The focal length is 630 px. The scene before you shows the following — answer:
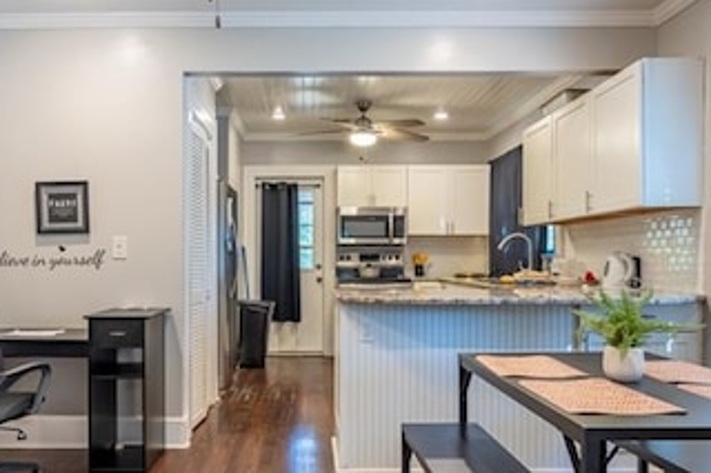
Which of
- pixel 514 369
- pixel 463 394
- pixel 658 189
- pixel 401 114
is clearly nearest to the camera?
pixel 514 369

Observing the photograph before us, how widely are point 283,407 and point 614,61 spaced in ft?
10.8

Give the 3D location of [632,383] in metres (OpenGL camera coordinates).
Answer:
(0.85, -0.46, -1.96)

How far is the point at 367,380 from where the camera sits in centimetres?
332

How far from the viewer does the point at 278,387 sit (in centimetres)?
559

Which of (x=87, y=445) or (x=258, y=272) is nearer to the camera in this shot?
(x=87, y=445)

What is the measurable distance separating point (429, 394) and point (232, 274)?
10.9 feet

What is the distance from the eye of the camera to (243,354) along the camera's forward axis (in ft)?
21.5

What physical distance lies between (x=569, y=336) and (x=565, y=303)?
201 millimetres

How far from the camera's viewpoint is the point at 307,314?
752 centimetres

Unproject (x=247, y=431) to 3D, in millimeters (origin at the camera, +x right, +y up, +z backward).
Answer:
(-723, -1307, -4070)

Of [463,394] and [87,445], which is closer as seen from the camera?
[463,394]

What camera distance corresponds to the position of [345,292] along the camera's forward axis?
3456 mm

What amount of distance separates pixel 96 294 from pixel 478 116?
4405 millimetres

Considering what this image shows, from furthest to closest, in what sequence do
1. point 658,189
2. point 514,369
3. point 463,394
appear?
point 658,189
point 463,394
point 514,369

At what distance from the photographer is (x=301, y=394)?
532cm

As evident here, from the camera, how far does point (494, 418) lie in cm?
335

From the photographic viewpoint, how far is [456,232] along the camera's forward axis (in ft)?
23.8

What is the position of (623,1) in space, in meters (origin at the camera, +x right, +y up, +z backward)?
(1.51, 1.33, -3.76)

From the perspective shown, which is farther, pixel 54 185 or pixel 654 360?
pixel 54 185

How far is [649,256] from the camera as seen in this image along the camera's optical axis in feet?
12.8

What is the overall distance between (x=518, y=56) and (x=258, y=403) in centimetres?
315

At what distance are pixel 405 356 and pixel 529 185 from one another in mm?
2317
